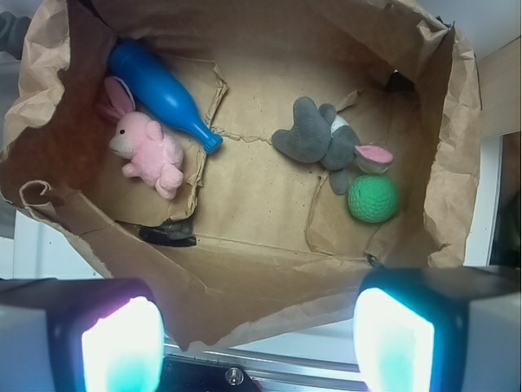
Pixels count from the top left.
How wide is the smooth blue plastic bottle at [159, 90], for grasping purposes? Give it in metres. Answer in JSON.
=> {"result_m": 0.035}
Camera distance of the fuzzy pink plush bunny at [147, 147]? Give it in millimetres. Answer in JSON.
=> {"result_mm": 216}
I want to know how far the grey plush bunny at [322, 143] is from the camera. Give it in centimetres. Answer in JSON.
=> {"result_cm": 19.6}
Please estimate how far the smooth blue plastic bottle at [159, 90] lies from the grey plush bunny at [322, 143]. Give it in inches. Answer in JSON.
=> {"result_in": 5.5}
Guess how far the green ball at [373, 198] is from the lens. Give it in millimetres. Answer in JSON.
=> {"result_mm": 212}
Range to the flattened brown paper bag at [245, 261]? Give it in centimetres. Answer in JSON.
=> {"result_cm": 23.1}
